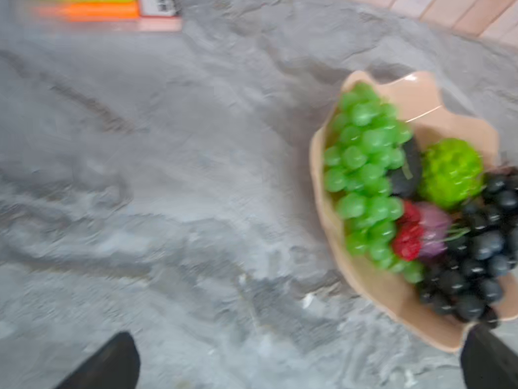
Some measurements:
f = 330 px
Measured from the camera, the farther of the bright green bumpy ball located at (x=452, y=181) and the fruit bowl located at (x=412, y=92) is the fruit bowl.
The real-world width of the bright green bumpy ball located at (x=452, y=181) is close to 6 cm.
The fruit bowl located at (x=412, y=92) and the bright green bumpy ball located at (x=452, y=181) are 10 cm apart.
